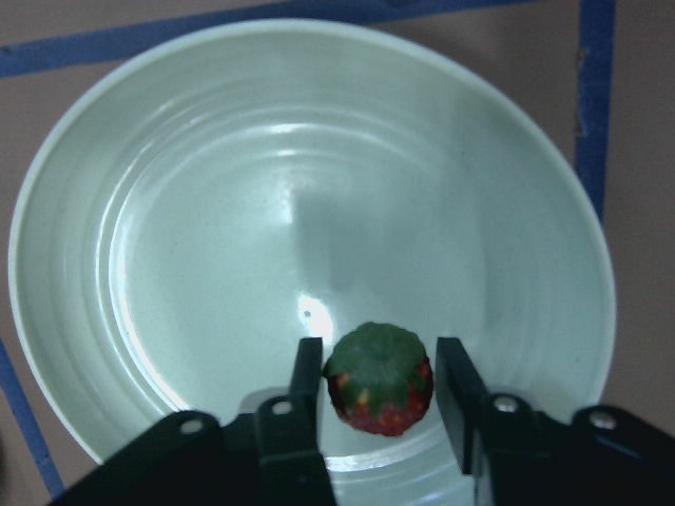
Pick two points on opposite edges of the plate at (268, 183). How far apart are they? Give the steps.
Real size ≈ 17.9 cm
Edge pixels: (9, 256), (589, 204)
Size in the image = √((589 − 9)² + (256 − 204)²) = 582 px
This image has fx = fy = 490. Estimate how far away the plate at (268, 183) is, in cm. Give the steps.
Distance from the camera = focal length × real size ÷ size in the image = 490 × 17.9 ÷ 582 = 15.1 cm
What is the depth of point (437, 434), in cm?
19.2
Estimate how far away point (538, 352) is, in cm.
16.8
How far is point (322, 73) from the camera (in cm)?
14.0
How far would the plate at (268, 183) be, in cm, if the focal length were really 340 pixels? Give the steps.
Distance from the camera = focal length × real size ÷ size in the image = 340 × 17.9 ÷ 582 = 10.5 cm
